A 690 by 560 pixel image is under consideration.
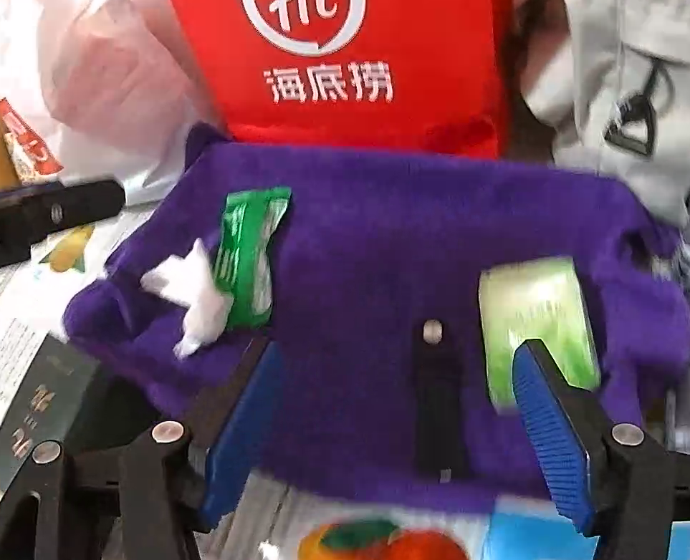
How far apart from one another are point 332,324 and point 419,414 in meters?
0.079

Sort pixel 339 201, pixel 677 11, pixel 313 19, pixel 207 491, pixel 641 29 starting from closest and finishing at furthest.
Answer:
pixel 207 491, pixel 677 11, pixel 641 29, pixel 313 19, pixel 339 201

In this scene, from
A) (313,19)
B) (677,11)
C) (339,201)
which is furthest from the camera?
(339,201)

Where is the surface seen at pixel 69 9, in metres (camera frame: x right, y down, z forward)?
(-0.222, -0.196, 0.242)

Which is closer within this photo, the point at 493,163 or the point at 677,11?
the point at 677,11

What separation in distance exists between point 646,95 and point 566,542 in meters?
0.237

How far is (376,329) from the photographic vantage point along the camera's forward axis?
256 mm

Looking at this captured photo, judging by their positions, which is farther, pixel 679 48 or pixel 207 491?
pixel 679 48

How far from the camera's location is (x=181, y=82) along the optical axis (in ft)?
1.125

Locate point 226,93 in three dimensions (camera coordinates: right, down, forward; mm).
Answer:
(-98, -144, 318)

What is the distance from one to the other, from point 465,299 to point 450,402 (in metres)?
0.063

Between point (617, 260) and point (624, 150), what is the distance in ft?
0.255

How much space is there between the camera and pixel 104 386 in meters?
0.215

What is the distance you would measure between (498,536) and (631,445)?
0.293 ft

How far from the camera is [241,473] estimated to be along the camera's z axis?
8.5cm

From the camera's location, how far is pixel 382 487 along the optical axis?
0.177 m

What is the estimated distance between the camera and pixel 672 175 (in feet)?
0.681

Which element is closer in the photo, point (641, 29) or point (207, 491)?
point (207, 491)

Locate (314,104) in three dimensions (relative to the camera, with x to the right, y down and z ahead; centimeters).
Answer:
(-2.4, -12.2, 29.3)

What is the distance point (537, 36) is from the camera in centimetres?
24.6

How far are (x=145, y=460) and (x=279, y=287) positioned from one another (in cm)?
22.3

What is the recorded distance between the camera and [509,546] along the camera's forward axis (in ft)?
0.417

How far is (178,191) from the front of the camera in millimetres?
338
